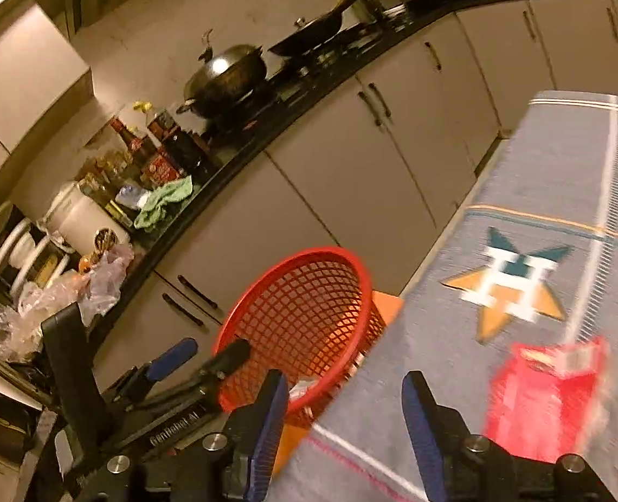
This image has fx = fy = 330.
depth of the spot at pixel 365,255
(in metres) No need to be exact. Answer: 1.06
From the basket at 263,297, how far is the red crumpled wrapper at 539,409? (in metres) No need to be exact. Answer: 0.34
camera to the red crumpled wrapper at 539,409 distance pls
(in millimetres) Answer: 137
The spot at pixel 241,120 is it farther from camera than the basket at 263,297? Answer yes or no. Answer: Yes
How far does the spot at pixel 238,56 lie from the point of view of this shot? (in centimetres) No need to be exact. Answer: 89
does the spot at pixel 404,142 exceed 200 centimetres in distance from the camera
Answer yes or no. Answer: No
